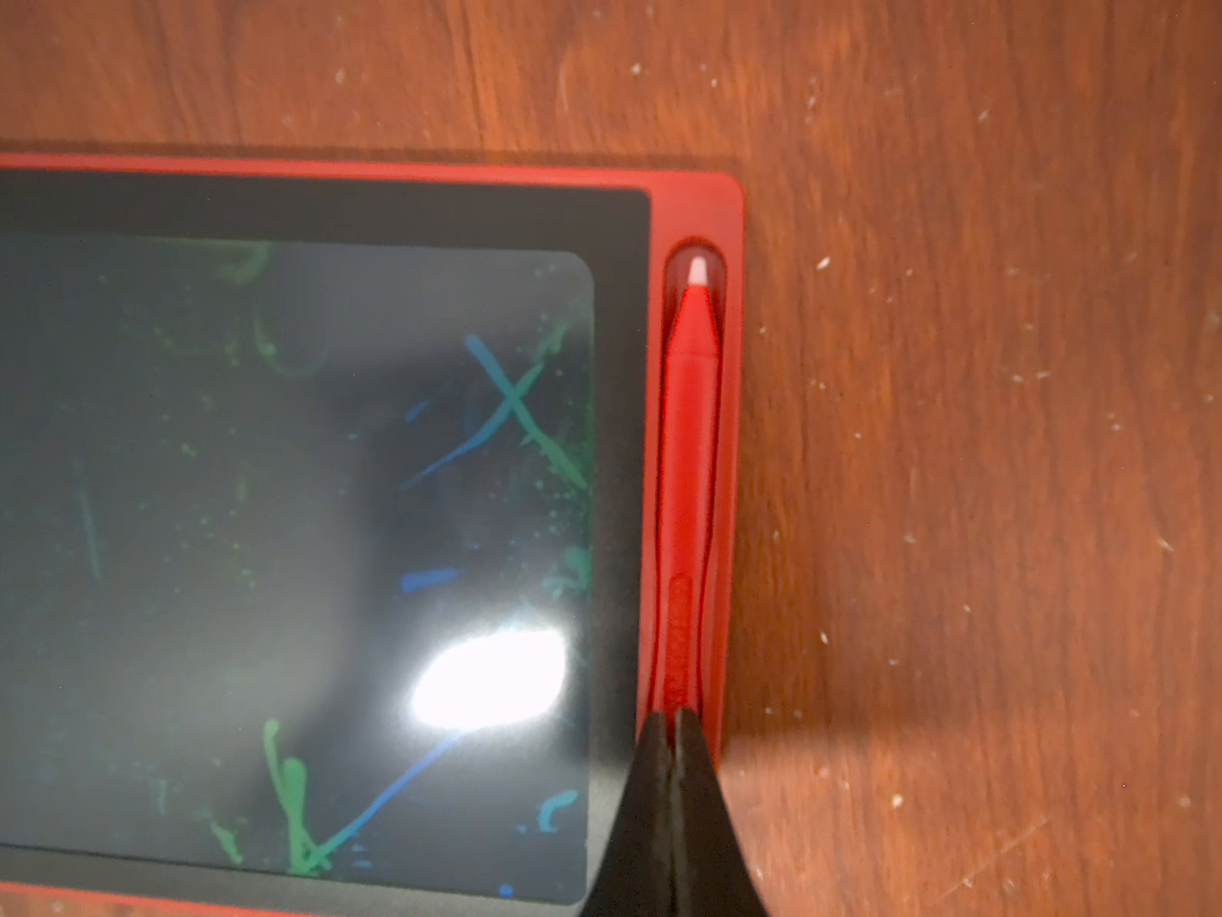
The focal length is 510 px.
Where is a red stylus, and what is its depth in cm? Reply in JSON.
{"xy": [691, 358], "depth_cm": 8.4}
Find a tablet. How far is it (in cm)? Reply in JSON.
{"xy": [314, 472], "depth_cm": 9.2}
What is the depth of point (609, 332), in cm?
8.6
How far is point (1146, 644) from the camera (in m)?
0.093
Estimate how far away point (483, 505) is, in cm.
9.2
